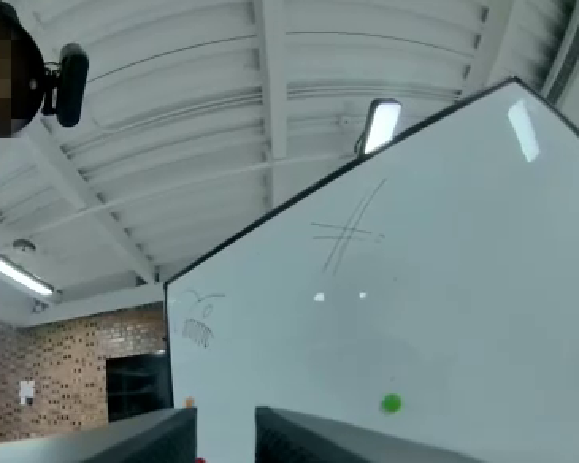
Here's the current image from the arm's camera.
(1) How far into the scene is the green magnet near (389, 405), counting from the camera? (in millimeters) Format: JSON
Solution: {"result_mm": 330}
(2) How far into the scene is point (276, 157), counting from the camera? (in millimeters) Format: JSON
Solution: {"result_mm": 1717}
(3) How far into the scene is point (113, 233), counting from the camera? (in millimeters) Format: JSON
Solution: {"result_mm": 1775}
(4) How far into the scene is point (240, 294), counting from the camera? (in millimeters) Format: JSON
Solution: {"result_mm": 573}
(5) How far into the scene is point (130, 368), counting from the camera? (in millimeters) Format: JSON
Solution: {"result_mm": 1221}
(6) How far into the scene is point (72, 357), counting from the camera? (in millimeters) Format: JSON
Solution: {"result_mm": 1777}
